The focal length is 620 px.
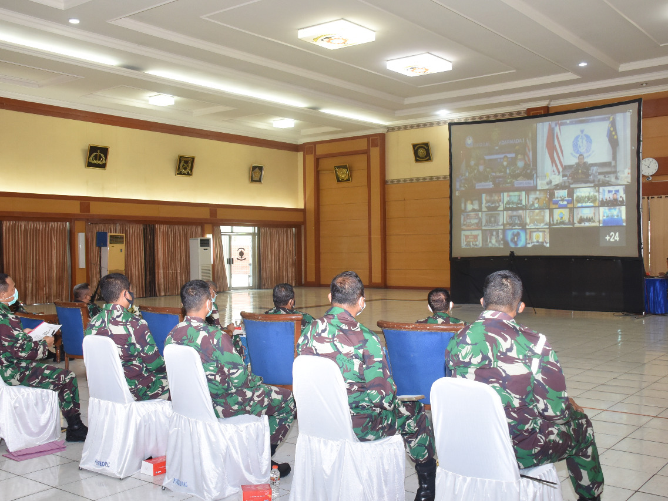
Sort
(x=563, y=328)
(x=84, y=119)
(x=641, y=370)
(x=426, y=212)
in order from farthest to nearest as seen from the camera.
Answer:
(x=426, y=212) > (x=84, y=119) > (x=563, y=328) > (x=641, y=370)

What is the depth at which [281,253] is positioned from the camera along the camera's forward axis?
18733 mm

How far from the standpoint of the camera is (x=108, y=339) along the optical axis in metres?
3.51

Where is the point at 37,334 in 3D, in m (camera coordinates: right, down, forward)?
(-2.16, 0.61, 4.48)

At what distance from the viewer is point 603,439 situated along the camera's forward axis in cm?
425

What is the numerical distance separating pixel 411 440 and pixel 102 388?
1879mm

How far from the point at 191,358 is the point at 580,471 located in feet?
6.23

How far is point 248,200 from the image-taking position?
17760 millimetres

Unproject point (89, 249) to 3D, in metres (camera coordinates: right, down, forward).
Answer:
(-5.65, -0.03, 14.22)

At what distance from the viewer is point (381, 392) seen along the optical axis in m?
2.87

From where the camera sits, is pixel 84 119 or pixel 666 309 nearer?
pixel 666 309

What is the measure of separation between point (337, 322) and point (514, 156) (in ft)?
32.7

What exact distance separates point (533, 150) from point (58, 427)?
9.94 metres

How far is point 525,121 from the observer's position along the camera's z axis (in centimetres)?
1185

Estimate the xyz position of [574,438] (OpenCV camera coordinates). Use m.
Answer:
(1.02, 0.79, 2.64)

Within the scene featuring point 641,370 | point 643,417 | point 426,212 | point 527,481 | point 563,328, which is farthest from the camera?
point 426,212

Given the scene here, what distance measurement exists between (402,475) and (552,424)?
79 cm

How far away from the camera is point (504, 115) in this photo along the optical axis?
15.4 metres

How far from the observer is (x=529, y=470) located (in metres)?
2.56

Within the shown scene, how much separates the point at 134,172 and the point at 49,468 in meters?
12.1

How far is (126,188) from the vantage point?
14856 mm

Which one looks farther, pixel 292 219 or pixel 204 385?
pixel 292 219

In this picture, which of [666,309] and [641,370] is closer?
[641,370]
